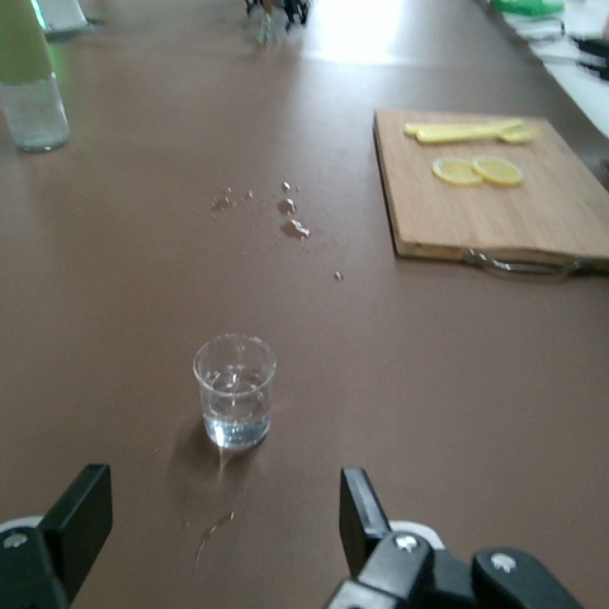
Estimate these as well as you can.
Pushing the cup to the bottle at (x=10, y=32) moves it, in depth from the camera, farther
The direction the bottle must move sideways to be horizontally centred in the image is right.
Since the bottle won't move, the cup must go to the left in the image to meet it.
